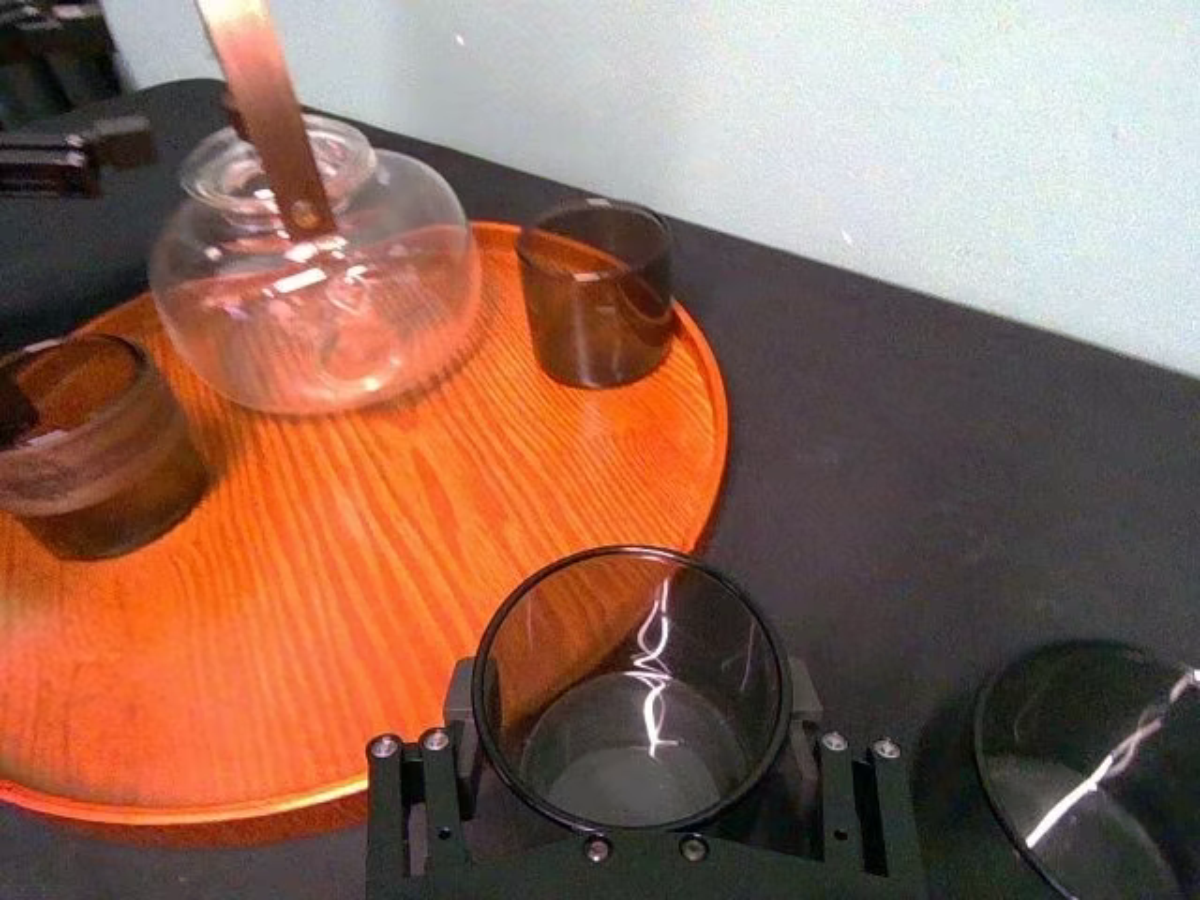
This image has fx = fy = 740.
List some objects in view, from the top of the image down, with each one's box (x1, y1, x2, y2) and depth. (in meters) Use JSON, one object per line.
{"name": "clear glass teapot", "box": [150, 116, 480, 414], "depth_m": 0.295}
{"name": "round orange wooden tray", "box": [0, 223, 728, 840], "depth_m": 0.237}

